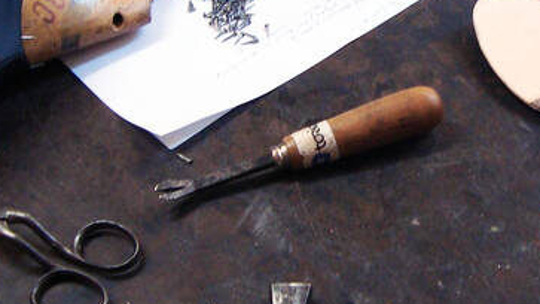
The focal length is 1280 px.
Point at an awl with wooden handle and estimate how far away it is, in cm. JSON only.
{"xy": [329, 140], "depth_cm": 70.5}
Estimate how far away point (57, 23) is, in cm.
76.1
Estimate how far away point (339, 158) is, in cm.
71.5
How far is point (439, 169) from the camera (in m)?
0.716
